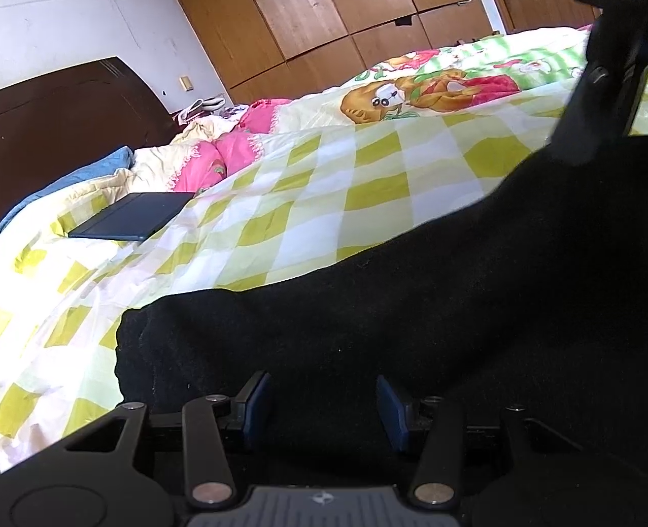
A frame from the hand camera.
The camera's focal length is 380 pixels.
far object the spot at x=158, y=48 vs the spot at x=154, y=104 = the spot at x=158, y=48
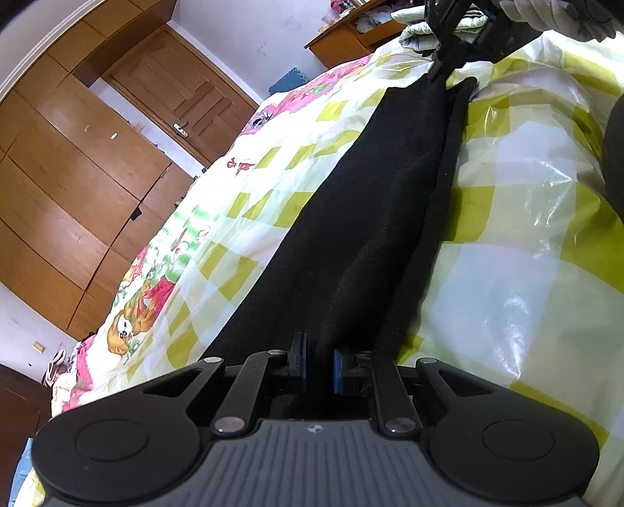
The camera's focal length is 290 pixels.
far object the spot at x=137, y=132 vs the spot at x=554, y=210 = the spot at x=137, y=132
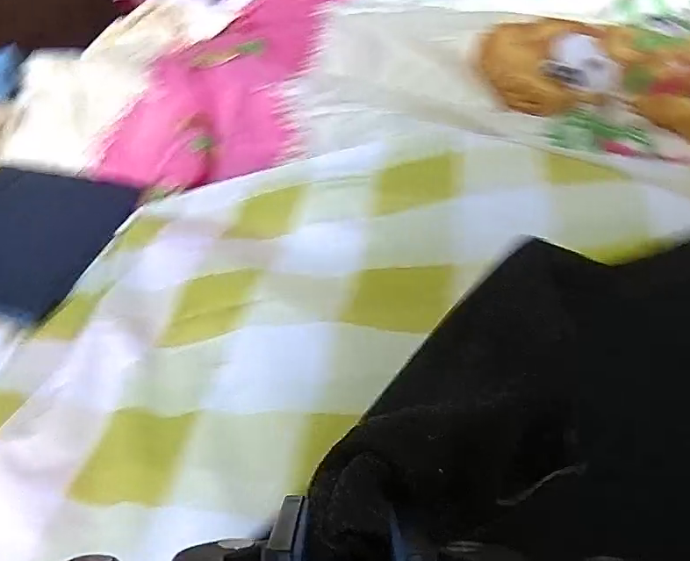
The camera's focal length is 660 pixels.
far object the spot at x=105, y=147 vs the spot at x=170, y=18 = the spot at x=170, y=18
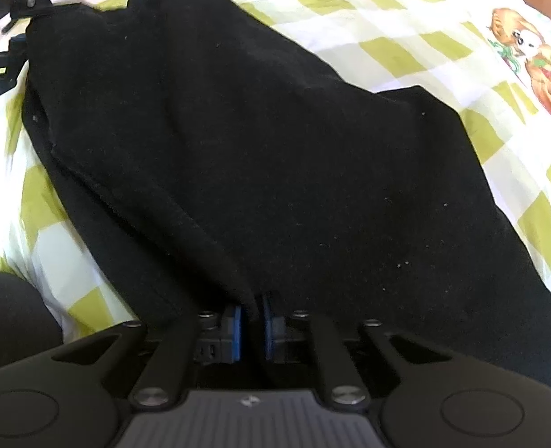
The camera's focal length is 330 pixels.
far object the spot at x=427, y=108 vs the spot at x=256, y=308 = the spot at x=427, y=108
